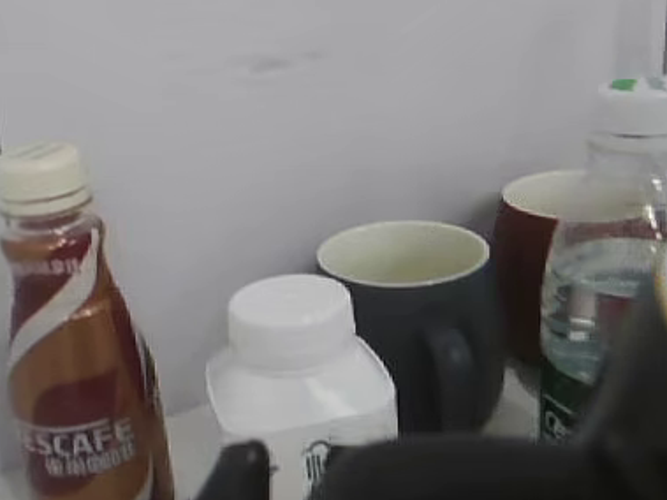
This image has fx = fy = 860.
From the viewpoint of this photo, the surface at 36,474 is 32 cm away.
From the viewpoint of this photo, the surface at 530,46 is 49 cm away.
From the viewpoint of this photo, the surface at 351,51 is 43 cm away.
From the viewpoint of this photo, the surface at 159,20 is 37 cm away.
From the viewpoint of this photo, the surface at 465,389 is 34 cm away.
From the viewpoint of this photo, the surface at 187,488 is 38 cm away.
